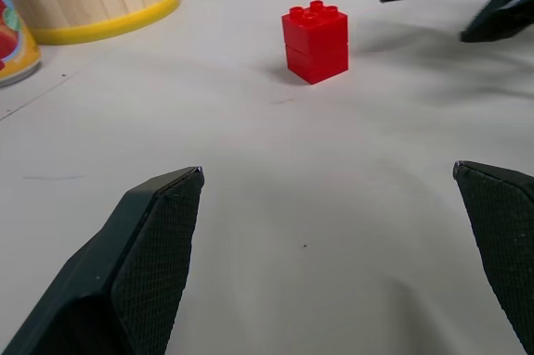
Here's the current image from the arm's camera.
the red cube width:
4 cm.
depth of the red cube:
21 cm.
